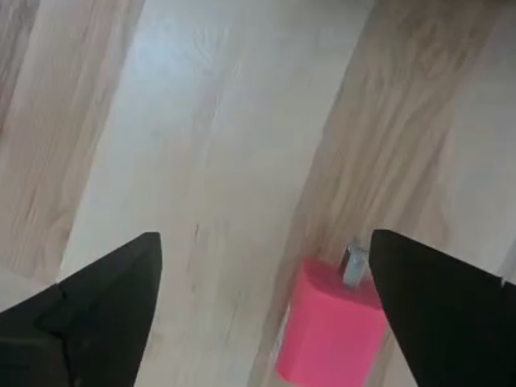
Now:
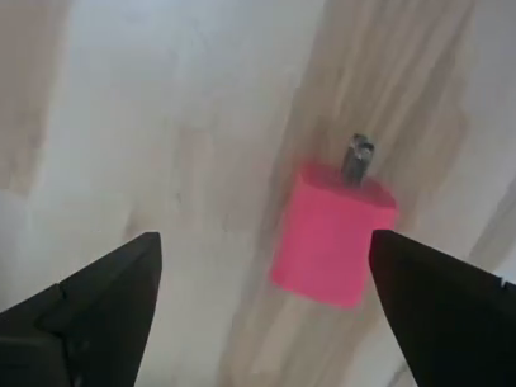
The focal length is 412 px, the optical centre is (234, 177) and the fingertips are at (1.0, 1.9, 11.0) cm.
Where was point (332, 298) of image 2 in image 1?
out of view
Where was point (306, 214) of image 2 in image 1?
[309, 307]
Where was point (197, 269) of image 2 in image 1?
[206, 358]
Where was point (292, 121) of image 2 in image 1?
[295, 222]
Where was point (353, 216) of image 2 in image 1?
[352, 315]
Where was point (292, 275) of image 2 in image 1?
[297, 367]
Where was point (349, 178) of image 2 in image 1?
[347, 277]
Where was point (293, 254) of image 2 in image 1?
[298, 349]
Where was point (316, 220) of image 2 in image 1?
[319, 317]
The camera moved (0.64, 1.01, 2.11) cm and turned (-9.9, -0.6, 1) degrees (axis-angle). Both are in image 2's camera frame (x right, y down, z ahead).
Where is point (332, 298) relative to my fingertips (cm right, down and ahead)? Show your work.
In image 1: out of view, so can't triangulate
Depth by eye ≈ 14.9 cm
Right of the camera = (x - centre x) × depth / focal length = (332 - 234) × 14.9 / 412 = 3.5 cm
Down from the camera = (y - centre y) × depth / focal length = (298 - 177) × 14.9 / 412 = 4.4 cm
Offset = (right, down, depth) - fingertips = (3.5, 4.4, 14.9) - (1.0, 1.9, 11.0) = (2.5, 2.5, 3.9) cm
Is that point where the fingertips would close? no
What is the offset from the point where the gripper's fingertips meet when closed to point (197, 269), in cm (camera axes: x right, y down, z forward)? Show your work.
In image 1: (206, 358)
Lens distortion: small
Corrected for the turn = (206, 358) rotated by (9.9, 0.6, -1) degrees = (214, 279)
Parallax in x = 214 - 197 = 17 px
Pixels from centre = 214 - 234 = -20 px
Depth = (focal length × move right - pixels from centre × move ahead) / parallax = (412 × 0.64 - (-20) × 2.11) / 17 = (263.68 - (-42.2)) / 17 = 305.88 / 17 = 18.0 cm
Right of the camera = (x - centre x) × depth / focal length = (197 - 234) × 18.0 / 412 = -1.6 cm
Down from the camera = (y - centre y) × depth / focal length = (269 - 177) × 18.0 / 412 = 4.0 cm
Offset = (right, down, depth) - fingertips = (-1.6, 4.0, 18.0) - (1.0, 1.9, 11.0) = (-2.6, 2.1, 7.0) cm
Is that point where the fingertips would close? no
